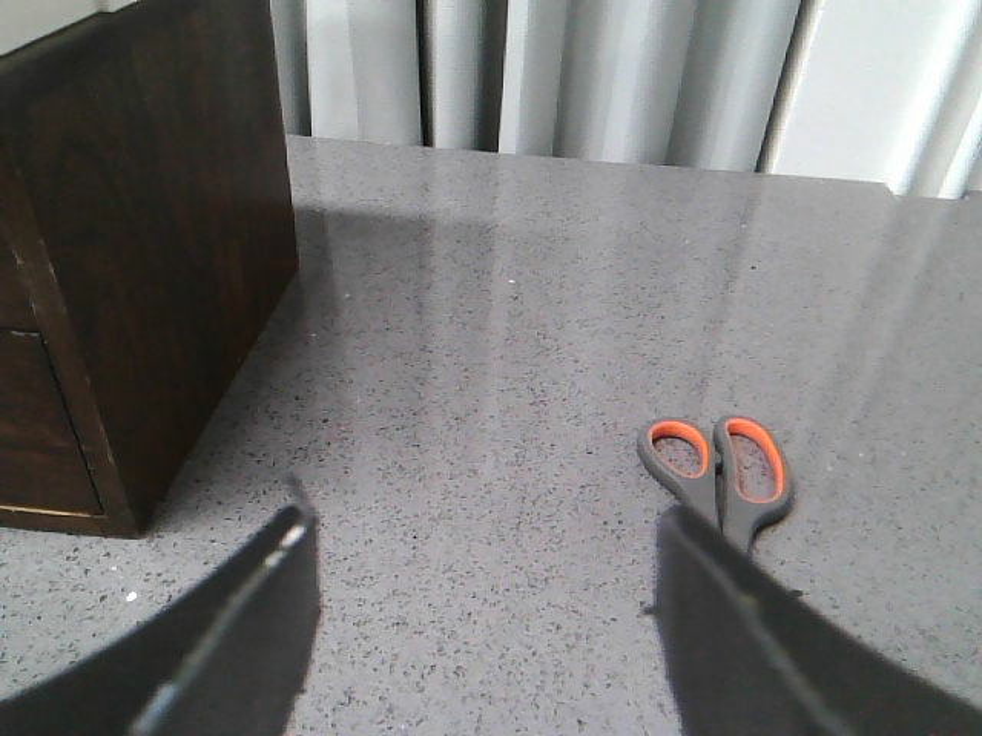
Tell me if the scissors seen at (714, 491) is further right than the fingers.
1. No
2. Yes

2.

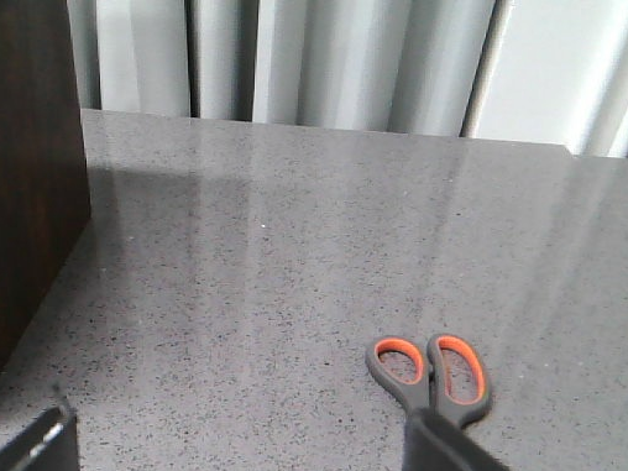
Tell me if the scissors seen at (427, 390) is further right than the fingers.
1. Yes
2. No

1.

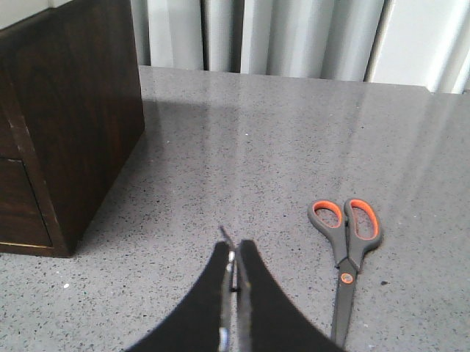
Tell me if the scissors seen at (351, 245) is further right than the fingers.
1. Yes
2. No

1.

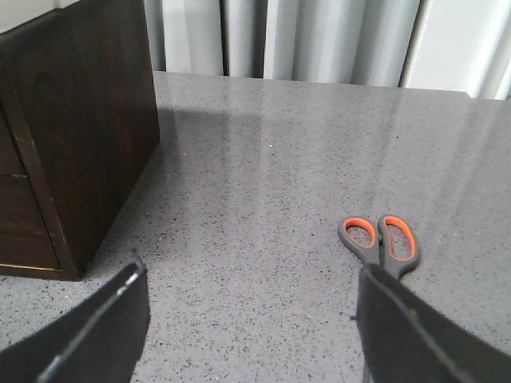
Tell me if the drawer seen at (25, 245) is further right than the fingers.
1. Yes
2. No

2.

